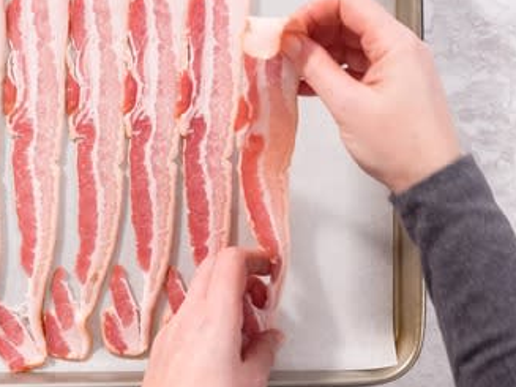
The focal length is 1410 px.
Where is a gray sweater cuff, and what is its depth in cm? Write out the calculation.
Position in the image: (442, 188)
Edge pixels: (396, 207), (482, 172)
Size in pixels = √((482 - 396)² + (207 - 172)²) = 93 px
True size ≈ 5.3 cm
Distance from the camera = focal length × true size / size in pixels = 1410 × 5.3 / 93 = 80.4 cm
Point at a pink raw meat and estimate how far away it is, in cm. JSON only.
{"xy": [35, 131], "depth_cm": 95.6}
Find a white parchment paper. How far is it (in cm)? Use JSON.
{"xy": [321, 168], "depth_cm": 95.5}
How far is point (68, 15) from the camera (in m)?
0.960
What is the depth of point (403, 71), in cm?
81.9
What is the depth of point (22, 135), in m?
0.957
